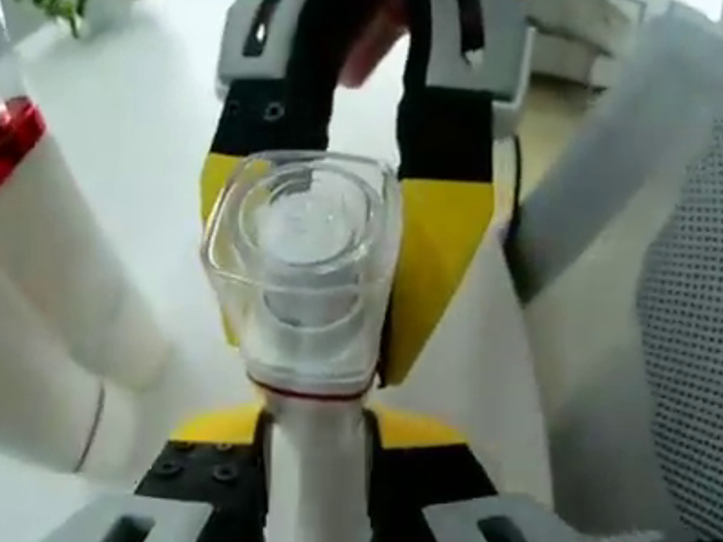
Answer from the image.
**Question:** Looking at this photo, what's the depth of the spot at pixel [84, 174]?
**Answer:** 253 mm.

**Question:** Which is nearer to us in this shot, the spot at pixel [97, 119] or the spot at pixel [225, 497]?
**Answer:** The spot at pixel [225, 497].

**Question:** From the camera, how far is the spot at pixel [329, 302]?
**Answer:** 68 mm.

**Question:** Is it the case that the spot at pixel [413, 146] is closer to the camera than the spot at pixel [66, 491]? Write 1 for yes and 0 for no.
**Answer:** 1

**Question:** Does the spot at pixel [521, 446] fall at a range of less than 300 mm from the camera? Write 1 for yes and 0 for no.
**Answer:** 1

